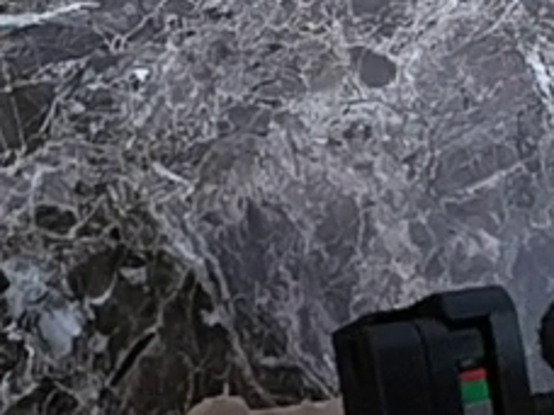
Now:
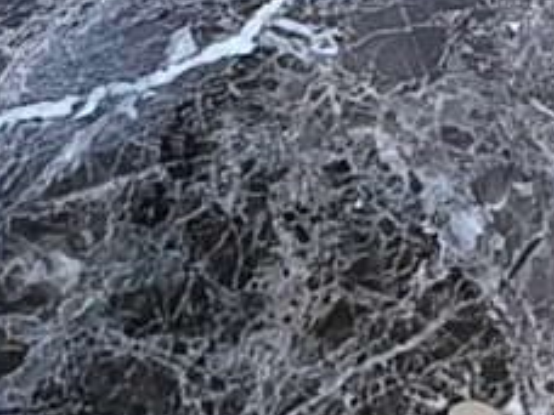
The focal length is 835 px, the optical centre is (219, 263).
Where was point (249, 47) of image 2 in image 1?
out of view
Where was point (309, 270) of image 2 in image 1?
out of view
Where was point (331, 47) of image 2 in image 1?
out of view
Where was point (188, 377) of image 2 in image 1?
out of view
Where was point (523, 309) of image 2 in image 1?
out of view
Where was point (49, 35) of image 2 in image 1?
out of view
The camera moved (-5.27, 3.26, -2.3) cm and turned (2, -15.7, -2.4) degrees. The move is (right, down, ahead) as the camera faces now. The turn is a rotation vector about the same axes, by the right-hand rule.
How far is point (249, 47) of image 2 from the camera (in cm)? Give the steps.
Same point in image 1: out of view, so can't triangulate
Depth: about 23.9 cm
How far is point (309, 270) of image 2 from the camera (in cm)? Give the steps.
Same point in image 1: out of view, so can't triangulate
Depth: about 21.6 cm
